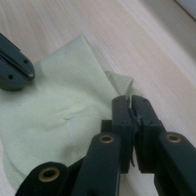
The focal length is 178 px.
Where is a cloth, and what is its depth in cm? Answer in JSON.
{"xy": [58, 110], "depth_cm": 10.8}
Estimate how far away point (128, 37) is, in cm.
16.4
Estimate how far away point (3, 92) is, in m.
0.123
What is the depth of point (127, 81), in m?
0.120
